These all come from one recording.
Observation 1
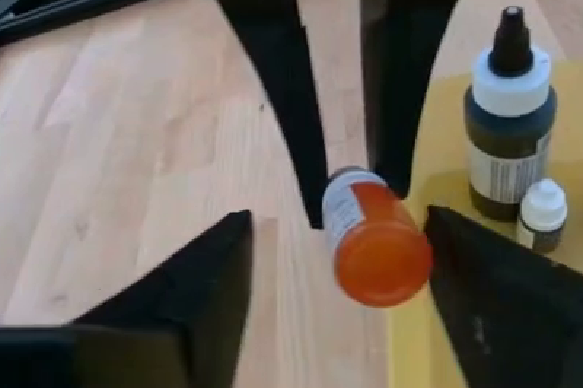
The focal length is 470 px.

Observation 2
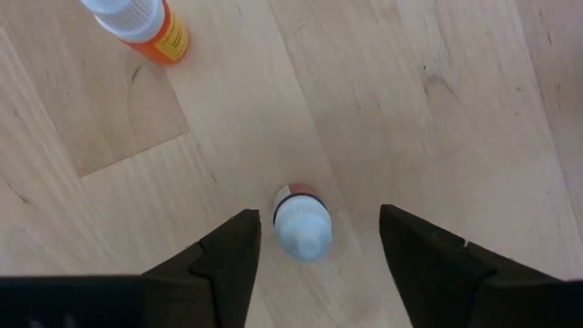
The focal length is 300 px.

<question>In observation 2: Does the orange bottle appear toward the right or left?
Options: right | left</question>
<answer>left</answer>
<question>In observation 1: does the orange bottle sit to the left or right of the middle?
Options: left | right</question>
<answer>right</answer>
